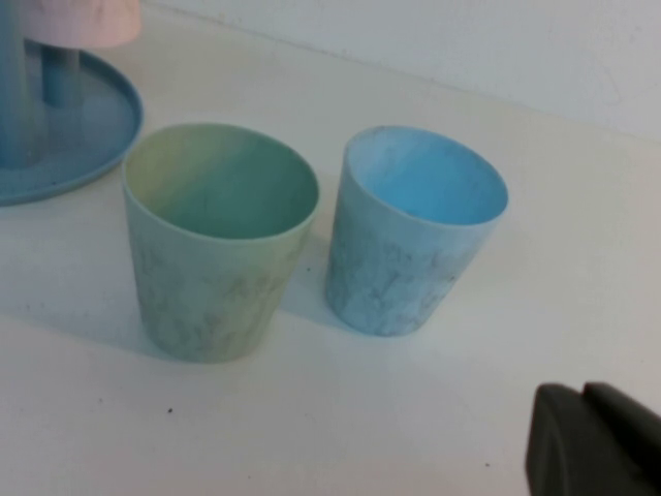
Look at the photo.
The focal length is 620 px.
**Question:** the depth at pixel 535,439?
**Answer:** about 115 millimeters

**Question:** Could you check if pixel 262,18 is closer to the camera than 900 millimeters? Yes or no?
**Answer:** yes

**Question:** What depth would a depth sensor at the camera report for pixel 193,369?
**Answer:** about 284 millimeters

